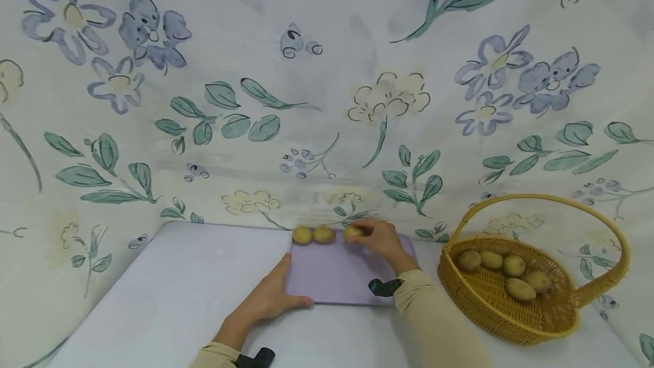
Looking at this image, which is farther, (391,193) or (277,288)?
(391,193)

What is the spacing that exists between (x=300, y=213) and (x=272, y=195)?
87 mm

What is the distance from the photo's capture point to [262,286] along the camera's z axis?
497mm

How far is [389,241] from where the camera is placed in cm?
55.3

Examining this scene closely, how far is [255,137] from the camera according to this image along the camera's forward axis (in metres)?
0.513

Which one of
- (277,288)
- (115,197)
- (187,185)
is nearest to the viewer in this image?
(277,288)

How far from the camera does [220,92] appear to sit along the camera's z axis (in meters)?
0.473

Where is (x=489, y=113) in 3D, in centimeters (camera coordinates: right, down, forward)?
(27.6, -13.4, 45.7)

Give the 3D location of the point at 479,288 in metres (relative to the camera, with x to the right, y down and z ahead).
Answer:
(0.330, 0.252, 0.565)

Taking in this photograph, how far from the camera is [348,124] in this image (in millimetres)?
492

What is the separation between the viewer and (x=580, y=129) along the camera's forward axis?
450mm

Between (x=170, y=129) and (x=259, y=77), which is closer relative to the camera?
(x=259, y=77)

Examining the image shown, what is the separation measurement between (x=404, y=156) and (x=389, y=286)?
26.6cm

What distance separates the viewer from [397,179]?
561mm

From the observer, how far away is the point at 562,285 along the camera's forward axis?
522 mm

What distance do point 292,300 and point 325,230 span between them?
0.679 feet

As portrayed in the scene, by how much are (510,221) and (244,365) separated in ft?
2.008

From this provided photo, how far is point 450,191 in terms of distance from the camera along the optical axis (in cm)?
57.7

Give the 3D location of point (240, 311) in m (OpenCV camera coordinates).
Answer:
(-0.139, 0.229, 0.450)

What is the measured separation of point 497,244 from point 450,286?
176 mm

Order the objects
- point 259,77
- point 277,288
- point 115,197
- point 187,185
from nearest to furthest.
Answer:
point 259,77
point 277,288
point 115,197
point 187,185

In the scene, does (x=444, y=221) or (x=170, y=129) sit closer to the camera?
(x=170, y=129)

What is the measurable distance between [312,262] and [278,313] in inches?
5.95
